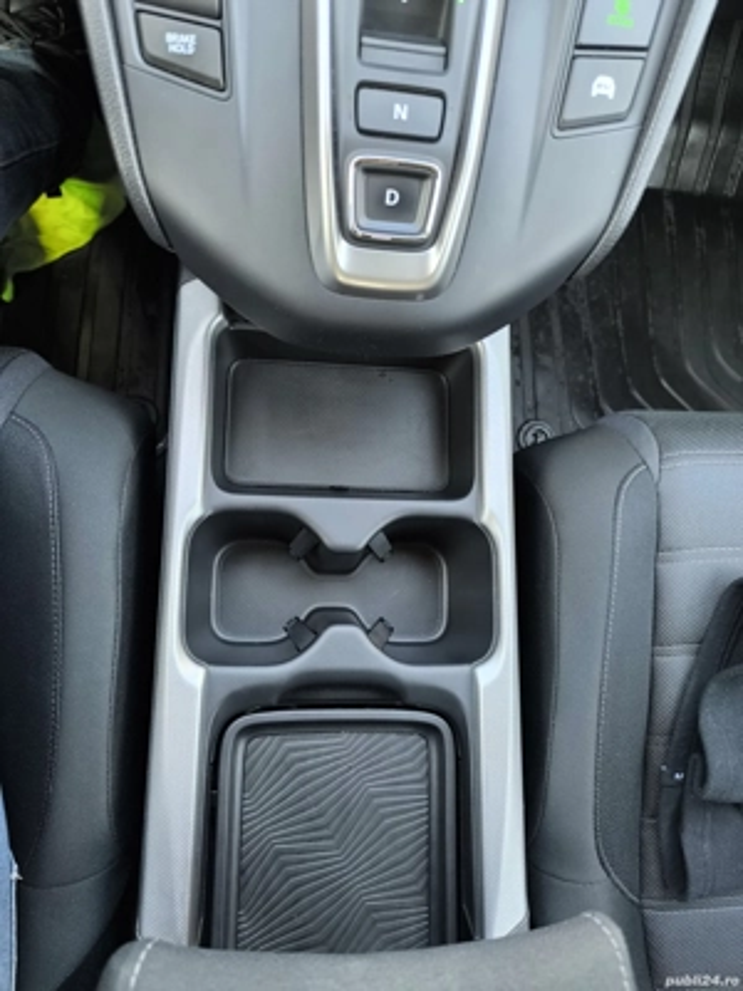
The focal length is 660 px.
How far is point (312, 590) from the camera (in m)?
0.439
